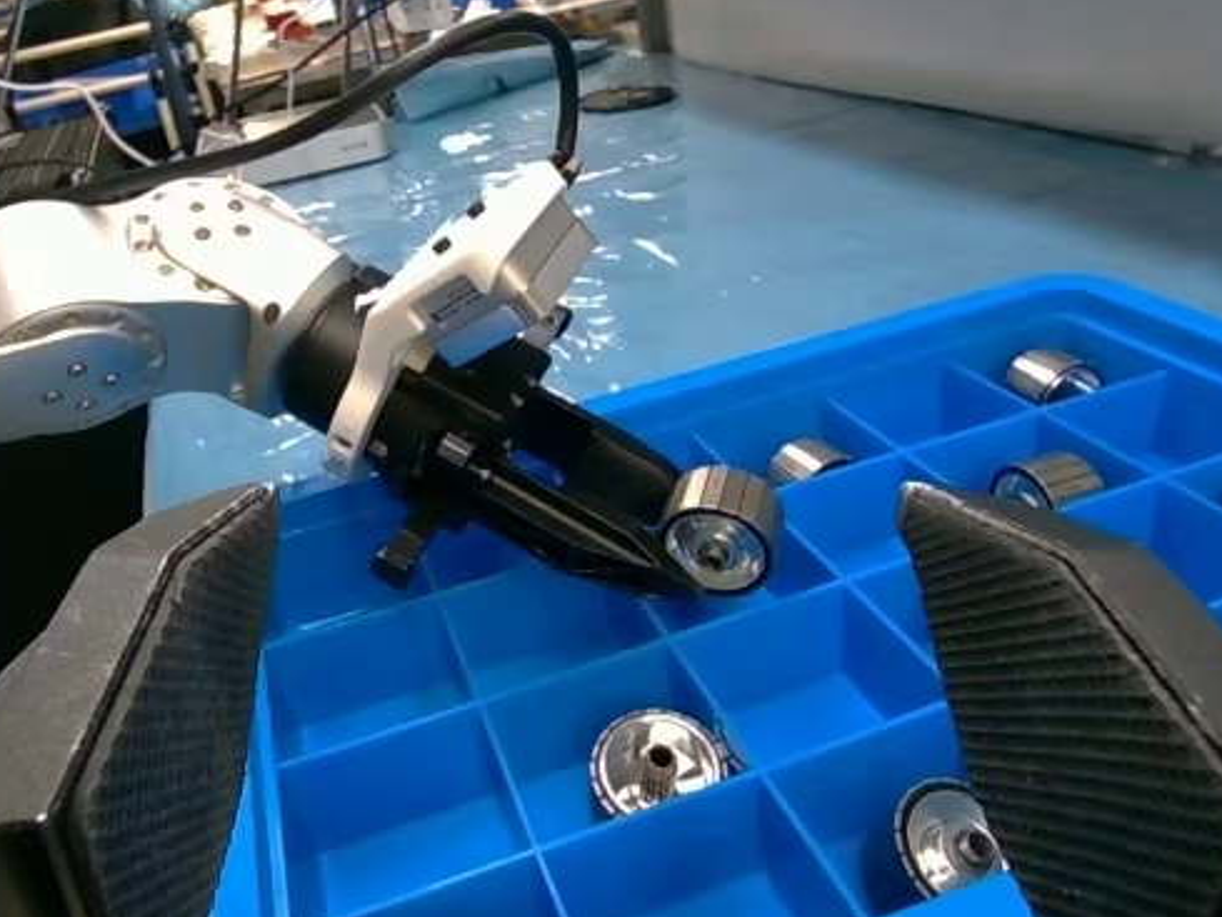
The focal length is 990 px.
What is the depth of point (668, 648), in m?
0.27
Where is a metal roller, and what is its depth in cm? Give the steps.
Position in the image: (723, 510)
Opposite edges: (703, 587), (736, 469)
Apparent span = √((736 - 703)² + (587 - 469)²) = 123 px
Real span ≈ 3.6 cm
Distance from the camera = focal length · real span / apparent span = 990 · 3.6 / 123 = 29.0 cm
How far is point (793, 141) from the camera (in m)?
0.86
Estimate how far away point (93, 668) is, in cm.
6.7
